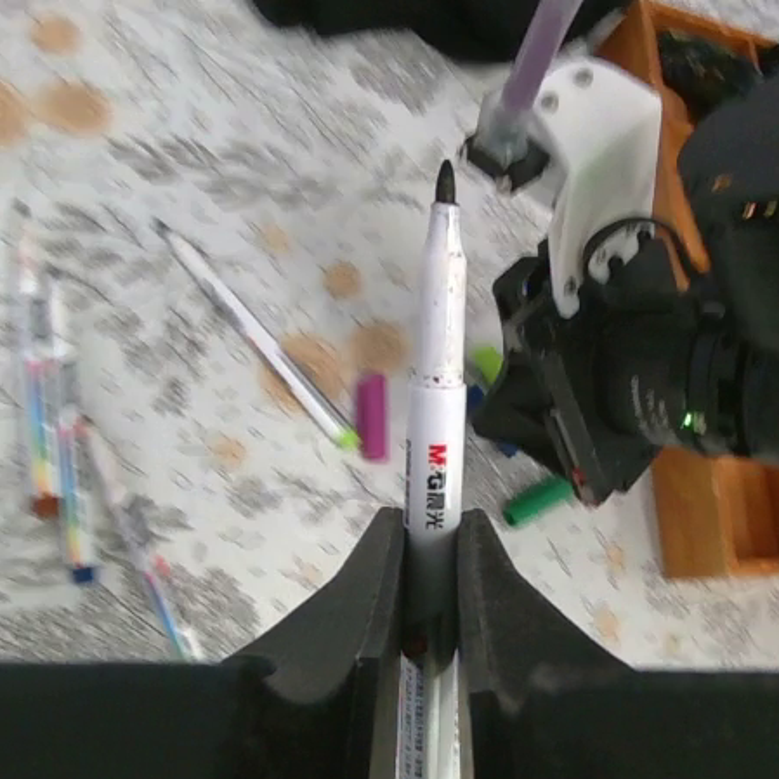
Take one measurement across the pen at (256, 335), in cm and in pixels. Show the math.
Actual size ~ 13.9 cm
Edge pixels: (155, 221), (354, 447)
Size in pixels = sqrt((354 - 155)**2 + (447 - 221)**2) = 301 px
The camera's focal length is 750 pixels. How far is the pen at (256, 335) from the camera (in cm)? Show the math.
Distance from the camera = focal length * actual size / size in pixels = 750 * 13.9 / 301 = 34.6 cm
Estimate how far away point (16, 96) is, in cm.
33.3
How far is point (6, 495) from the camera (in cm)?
29.3
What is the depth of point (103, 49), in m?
0.354
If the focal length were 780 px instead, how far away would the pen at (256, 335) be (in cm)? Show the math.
Distance from the camera = focal length * actual size / size in pixels = 780 * 13.9 / 301 = 36.0 cm
